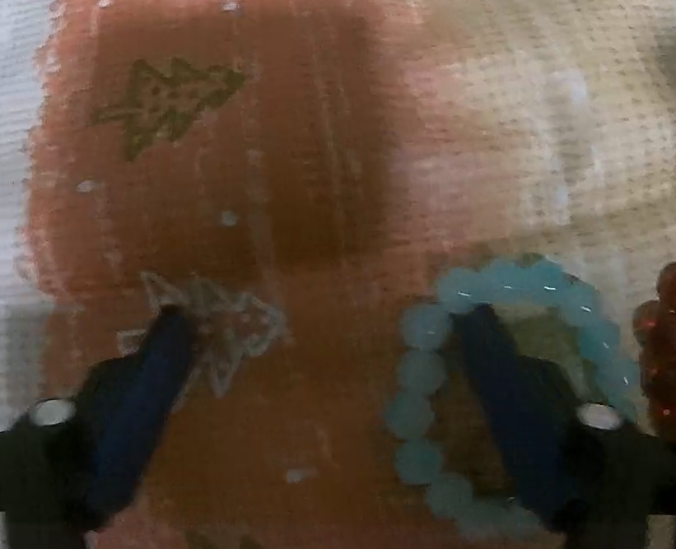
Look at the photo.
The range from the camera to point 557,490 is 7.0 cm.
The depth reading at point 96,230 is 11.6 cm.
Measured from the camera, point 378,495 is 10.8 cm away.
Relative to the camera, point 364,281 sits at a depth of 11.8 cm.
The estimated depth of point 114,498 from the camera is 6.9 cm.
